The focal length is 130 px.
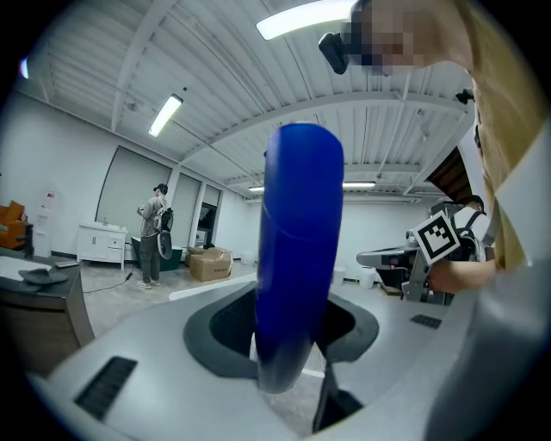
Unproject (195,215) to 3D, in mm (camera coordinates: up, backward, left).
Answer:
(131, -3595, 2549)

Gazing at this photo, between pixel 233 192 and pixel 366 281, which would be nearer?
pixel 366 281

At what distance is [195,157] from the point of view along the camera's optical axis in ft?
9.307

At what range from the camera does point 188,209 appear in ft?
11.298

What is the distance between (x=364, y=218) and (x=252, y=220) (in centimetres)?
415.8

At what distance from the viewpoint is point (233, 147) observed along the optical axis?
2.512 meters

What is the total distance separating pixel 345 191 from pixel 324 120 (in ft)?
9.553

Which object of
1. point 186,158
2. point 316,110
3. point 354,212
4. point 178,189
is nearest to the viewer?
point 316,110

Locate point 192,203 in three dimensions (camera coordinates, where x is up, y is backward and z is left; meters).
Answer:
(0.502, -3.561, 2.632)

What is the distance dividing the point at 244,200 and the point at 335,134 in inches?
163.49

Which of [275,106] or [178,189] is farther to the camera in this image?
[178,189]

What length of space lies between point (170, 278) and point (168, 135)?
9.735 ft

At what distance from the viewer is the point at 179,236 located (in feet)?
10.613

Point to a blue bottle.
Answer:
[297,250]

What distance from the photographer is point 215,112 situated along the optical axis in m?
1.579

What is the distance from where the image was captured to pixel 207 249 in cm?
333.2

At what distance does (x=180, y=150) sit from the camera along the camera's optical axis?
99.25 inches

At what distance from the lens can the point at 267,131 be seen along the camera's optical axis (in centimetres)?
201.7
